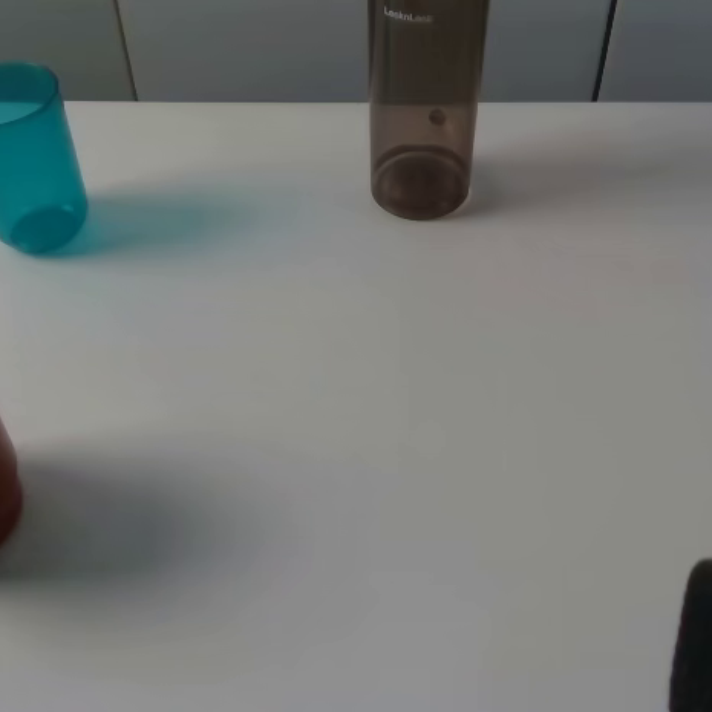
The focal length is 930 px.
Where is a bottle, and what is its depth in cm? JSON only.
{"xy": [426, 25], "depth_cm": 47.9}
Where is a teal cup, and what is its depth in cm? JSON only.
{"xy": [0, 112], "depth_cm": 54.7}
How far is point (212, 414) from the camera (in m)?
0.472
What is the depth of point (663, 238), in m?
0.546
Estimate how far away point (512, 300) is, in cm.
51.8
